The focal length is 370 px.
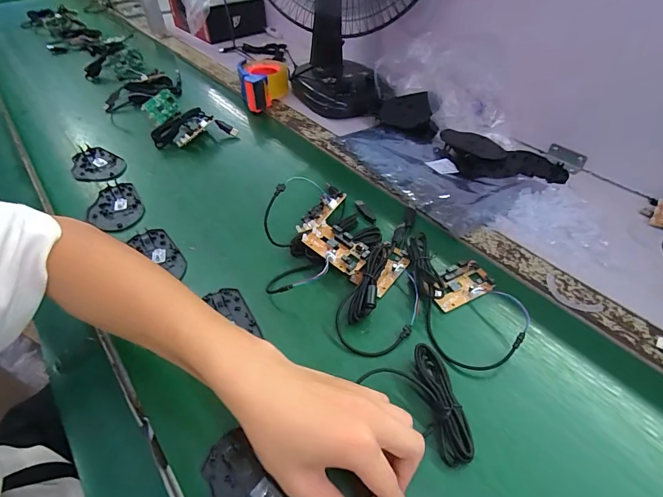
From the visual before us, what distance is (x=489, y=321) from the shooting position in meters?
0.395

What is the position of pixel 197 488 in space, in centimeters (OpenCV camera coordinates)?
(-11.2, 20.2, 30.7)

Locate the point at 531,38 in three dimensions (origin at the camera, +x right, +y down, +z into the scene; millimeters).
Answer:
(323, -338, 588)

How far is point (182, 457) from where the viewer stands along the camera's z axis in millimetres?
322

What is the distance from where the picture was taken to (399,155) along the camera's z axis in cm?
60.7

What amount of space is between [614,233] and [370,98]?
47.3 centimetres

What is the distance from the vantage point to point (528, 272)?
0.445 metres

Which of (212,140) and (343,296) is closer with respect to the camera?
(343,296)

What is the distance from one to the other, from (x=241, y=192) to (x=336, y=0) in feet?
1.362

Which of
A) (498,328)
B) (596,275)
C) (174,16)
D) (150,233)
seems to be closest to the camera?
(498,328)

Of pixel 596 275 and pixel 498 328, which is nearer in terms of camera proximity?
pixel 498 328

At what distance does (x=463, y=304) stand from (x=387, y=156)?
0.966 feet

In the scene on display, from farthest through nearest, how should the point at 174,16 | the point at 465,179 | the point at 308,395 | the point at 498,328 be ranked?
the point at 174,16 > the point at 465,179 > the point at 498,328 > the point at 308,395

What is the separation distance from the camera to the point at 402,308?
41.4 cm

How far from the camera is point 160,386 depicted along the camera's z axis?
36.2cm

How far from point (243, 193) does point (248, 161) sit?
8.0 cm

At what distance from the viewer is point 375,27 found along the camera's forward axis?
68.0cm

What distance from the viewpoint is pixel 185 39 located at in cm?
114.3

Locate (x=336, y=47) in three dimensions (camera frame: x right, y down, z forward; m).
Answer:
(0.010, -0.406, 0.738)

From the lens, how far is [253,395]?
25.3 centimetres

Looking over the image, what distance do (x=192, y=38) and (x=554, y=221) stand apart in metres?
1.153

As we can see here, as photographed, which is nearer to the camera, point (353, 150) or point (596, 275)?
point (596, 275)

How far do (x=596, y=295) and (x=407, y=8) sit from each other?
0.563 metres
